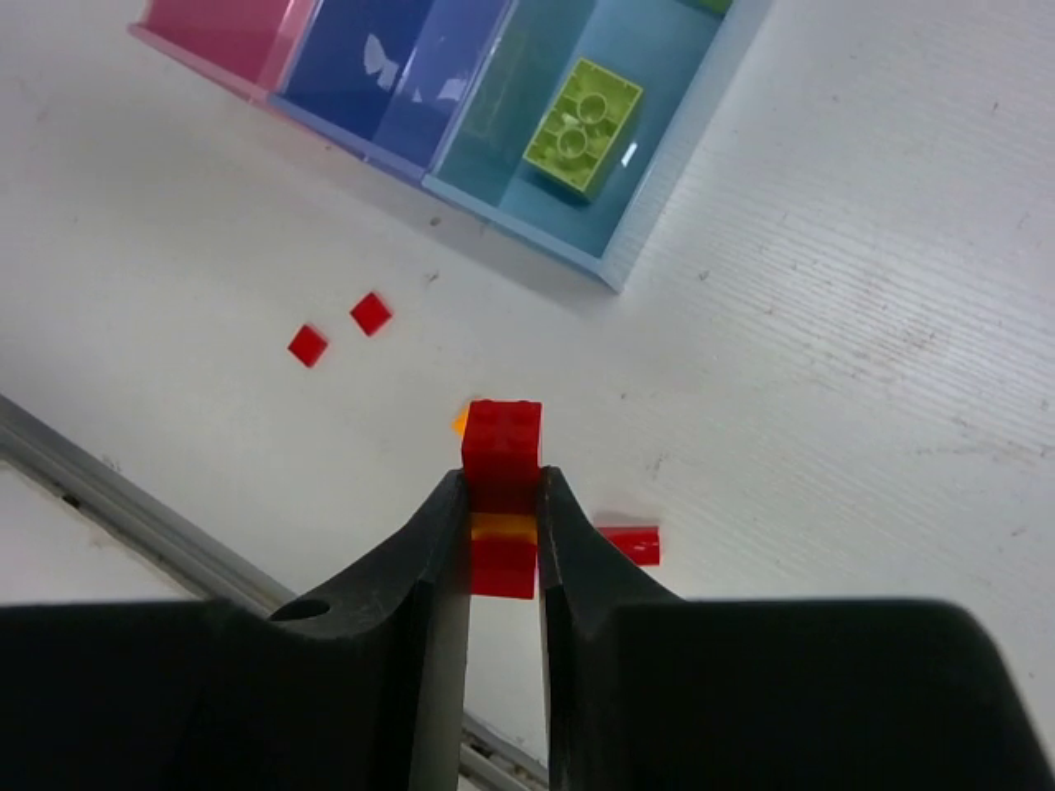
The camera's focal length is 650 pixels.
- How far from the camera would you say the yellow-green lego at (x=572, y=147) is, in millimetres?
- 276 millimetres
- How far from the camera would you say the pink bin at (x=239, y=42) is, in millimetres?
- 311 millimetres
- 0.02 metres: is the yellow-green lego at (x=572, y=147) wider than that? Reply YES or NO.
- YES
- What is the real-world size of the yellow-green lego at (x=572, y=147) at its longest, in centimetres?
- 5.0 centimetres
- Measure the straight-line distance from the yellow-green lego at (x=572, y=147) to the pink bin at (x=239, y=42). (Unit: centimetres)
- 17.5 centimetres
